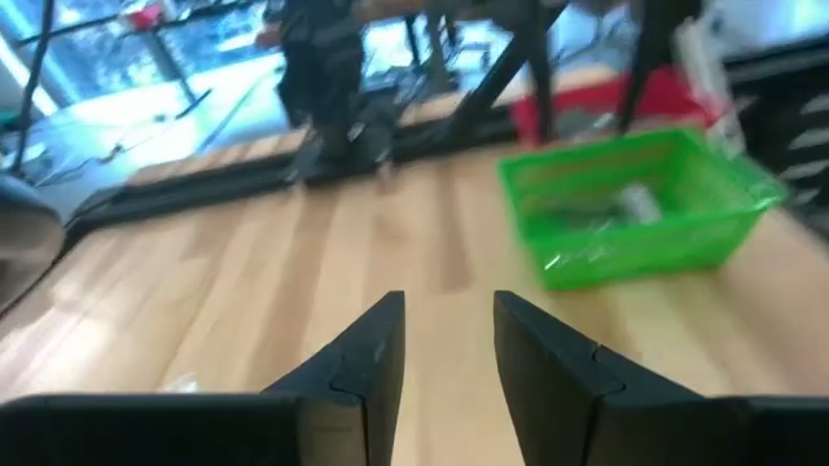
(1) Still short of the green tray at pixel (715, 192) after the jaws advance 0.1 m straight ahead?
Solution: Yes.
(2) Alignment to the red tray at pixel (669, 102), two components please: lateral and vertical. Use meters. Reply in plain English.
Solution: The move is 0.223 m to the right and 0.041 m up.
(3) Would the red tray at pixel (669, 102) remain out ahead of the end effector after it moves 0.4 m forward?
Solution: No.
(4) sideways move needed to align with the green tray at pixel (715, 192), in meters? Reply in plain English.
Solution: My estimate is 0.195 m to the right.
